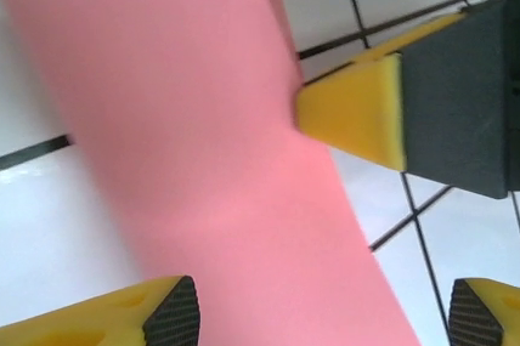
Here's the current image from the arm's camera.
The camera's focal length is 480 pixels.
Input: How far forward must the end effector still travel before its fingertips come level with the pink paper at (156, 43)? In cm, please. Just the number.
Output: 7.6
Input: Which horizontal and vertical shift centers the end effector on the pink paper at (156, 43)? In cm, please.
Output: 5.2 left, then 2.9 up
